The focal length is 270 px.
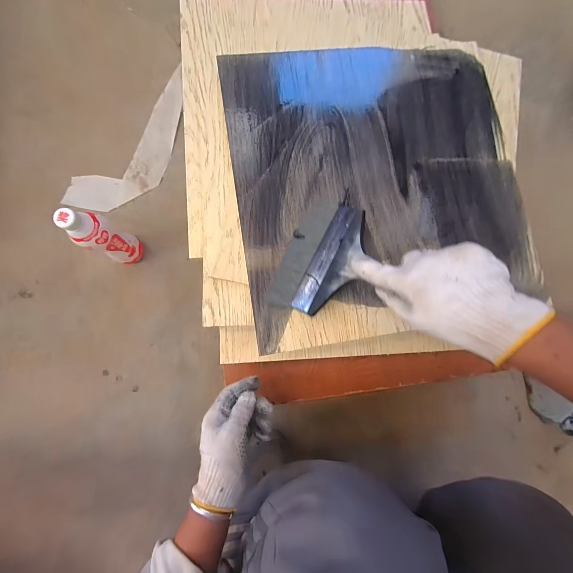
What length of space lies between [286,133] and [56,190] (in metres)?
0.566

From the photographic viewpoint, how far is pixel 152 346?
579 millimetres

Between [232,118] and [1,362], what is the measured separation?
0.667 m

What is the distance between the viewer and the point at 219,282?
400mm

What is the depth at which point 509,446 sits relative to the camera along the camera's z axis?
24.17 inches

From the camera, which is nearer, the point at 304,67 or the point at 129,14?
the point at 304,67

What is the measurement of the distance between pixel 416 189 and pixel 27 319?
79.6 cm

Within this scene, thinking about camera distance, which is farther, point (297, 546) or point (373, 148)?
point (373, 148)

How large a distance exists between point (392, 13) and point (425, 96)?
199 millimetres

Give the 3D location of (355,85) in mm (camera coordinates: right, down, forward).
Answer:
(113, -327, 444)

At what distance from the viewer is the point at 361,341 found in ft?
1.475

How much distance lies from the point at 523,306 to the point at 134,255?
0.635 meters

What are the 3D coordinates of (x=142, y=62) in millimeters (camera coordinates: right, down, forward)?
(-357, -555, 675)

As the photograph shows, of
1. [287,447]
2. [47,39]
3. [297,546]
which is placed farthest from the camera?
[47,39]

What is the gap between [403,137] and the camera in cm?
43.7

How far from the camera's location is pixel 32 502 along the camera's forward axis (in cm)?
51.7

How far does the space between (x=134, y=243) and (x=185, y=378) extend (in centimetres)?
30.3

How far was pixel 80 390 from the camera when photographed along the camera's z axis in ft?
1.826

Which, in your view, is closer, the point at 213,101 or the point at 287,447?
the point at 213,101

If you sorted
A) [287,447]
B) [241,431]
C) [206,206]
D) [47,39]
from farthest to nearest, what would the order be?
1. [47,39]
2. [287,447]
3. [206,206]
4. [241,431]

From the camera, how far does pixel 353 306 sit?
0.393m

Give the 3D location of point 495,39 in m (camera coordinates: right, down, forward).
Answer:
(0.572, -0.678, 0.747)

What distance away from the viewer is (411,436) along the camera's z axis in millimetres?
593
